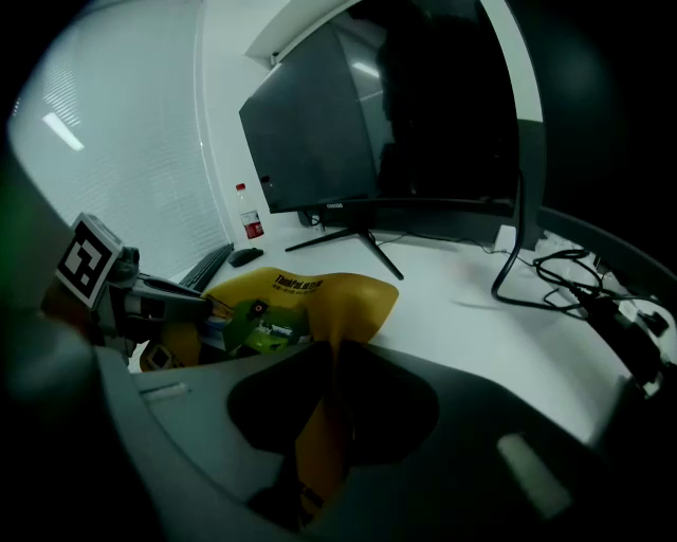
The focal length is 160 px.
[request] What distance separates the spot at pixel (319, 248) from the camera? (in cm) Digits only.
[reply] 41.3
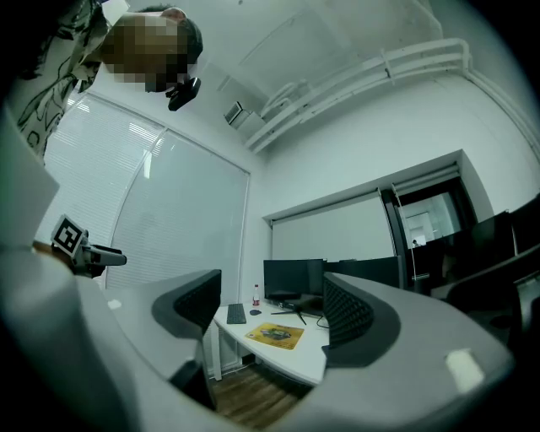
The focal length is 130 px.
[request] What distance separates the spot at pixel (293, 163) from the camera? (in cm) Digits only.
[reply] 154.1
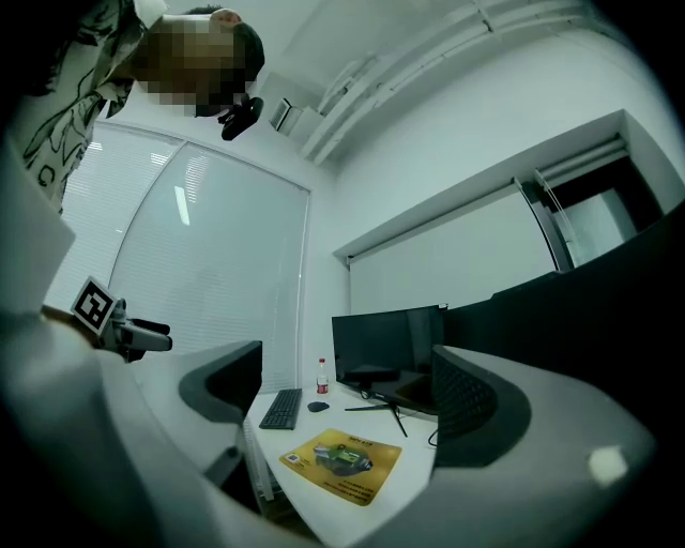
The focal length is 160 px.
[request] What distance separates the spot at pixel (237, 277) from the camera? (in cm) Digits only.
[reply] 86.7
